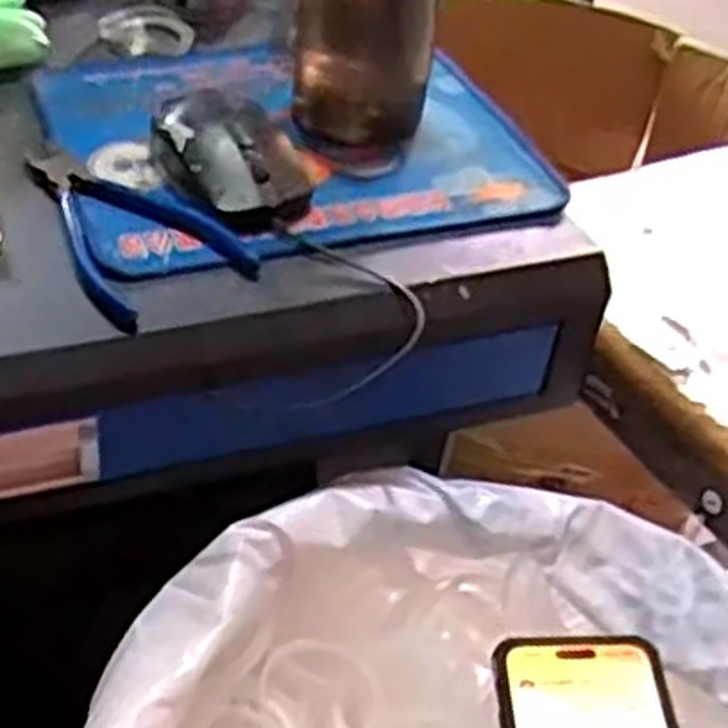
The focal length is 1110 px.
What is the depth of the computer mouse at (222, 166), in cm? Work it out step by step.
Edge pixels: (156, 109), (308, 205)
Actual size across the view ~ 9.4 cm
Size in the image = sqrt((308 - 156)**2 + (205 - 109)**2) = 180 px
Distance = focal length * actual size / size in the image = 1110 * 9.4 / 180 = 58.0 cm
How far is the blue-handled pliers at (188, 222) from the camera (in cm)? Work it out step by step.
Edge pixels: (50, 153), (133, 335)
Actual size across the view ~ 9.9 cm
Size in the image = sqrt((133 - 50)**2 + (335 - 153)**2) = 200 px
Distance = focal length * actual size / size in the image = 1110 * 9.9 / 200 = 54.9 cm
